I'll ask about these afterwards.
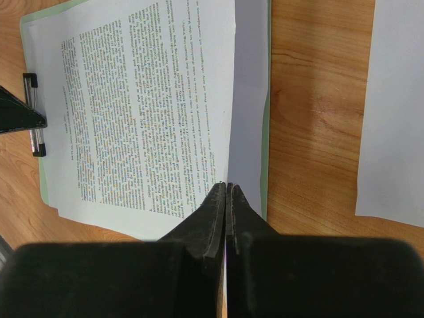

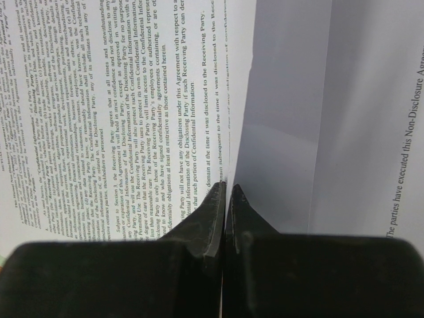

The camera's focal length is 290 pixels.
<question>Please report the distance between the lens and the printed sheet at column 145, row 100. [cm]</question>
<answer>17.5</answer>
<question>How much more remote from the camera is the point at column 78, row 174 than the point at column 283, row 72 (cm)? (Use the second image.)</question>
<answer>7.6</answer>
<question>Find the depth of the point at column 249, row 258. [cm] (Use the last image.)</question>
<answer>3.3</answer>
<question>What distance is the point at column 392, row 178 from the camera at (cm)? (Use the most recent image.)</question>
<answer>12.2</answer>
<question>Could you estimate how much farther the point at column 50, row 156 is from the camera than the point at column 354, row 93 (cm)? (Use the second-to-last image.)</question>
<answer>19.8</answer>
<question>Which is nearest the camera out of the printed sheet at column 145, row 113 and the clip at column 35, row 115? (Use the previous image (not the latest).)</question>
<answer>printed sheet</answer>
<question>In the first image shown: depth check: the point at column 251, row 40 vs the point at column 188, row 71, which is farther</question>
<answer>point at column 188, row 71</answer>
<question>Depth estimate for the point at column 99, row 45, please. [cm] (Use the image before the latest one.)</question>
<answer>25.6</answer>
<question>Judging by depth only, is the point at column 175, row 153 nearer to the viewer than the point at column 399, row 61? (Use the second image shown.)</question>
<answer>no</answer>
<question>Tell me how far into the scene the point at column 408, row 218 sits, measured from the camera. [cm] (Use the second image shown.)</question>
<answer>12.2</answer>
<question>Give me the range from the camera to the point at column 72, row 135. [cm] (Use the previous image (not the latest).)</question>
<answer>30.6</answer>
